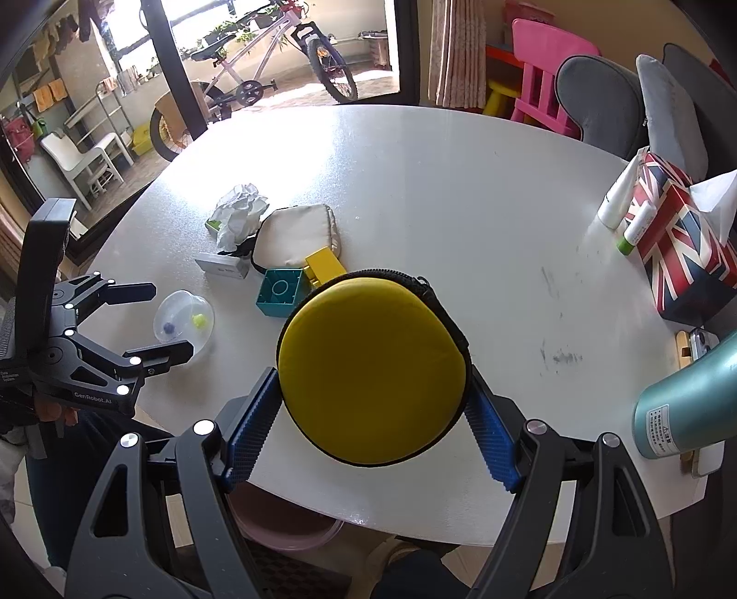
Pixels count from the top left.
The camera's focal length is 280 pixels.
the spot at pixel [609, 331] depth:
17 cm
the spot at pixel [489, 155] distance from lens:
31 cm
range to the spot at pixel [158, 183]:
39 cm
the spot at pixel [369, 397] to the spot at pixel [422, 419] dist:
2 cm
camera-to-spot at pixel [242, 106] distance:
117 cm
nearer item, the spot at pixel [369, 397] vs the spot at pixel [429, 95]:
The spot at pixel [369, 397]
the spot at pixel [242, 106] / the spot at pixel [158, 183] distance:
117 cm
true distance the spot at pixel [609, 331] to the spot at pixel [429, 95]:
140 cm
